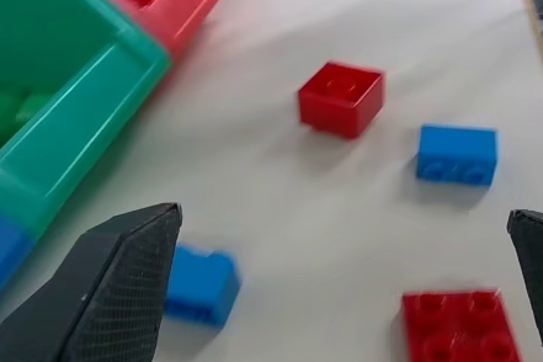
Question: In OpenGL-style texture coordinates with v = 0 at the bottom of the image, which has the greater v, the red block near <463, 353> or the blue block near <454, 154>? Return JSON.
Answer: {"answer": "the blue block"}

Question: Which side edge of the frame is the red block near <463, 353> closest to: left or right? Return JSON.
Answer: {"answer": "right"}

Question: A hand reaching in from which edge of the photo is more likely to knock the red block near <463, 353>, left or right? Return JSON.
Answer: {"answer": "right"}

